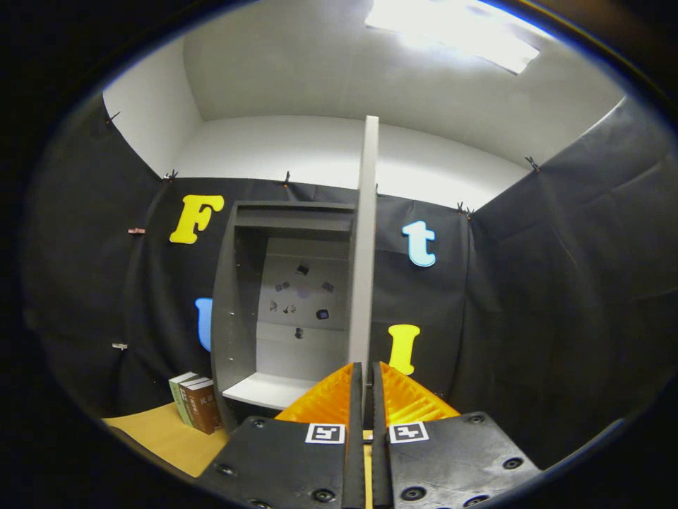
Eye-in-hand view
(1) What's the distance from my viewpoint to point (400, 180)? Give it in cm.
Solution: 121.8 cm.
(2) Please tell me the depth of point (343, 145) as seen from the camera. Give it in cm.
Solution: 129.7 cm.
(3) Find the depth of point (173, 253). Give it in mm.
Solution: 753 mm.
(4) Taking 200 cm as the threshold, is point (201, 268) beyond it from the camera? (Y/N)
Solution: N.
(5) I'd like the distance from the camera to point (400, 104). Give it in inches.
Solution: 52.8 in.
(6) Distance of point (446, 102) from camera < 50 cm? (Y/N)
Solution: N.
